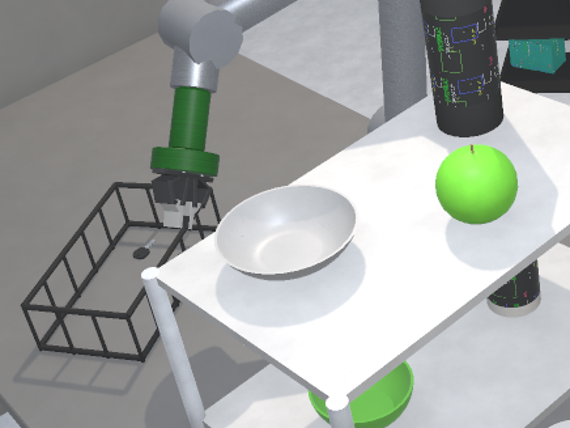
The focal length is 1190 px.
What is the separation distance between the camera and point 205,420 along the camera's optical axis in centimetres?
134.3

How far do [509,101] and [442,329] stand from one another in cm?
38.2

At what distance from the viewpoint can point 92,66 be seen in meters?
2.160

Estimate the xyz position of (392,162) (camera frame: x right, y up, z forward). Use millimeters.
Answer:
(119, 56, 1312)

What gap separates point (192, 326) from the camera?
1502 millimetres

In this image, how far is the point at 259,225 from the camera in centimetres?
124.1

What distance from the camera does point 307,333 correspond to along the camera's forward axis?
3.638 ft

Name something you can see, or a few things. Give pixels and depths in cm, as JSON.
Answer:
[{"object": "bowl", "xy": [286, 232], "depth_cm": 123.8}]

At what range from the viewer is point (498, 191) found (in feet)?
3.765

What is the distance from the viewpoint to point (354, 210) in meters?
1.191

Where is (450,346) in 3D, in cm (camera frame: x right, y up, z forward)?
(19.0, -15.2, 136.5)

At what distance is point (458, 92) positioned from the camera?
1.293 meters

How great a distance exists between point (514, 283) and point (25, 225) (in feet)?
2.531
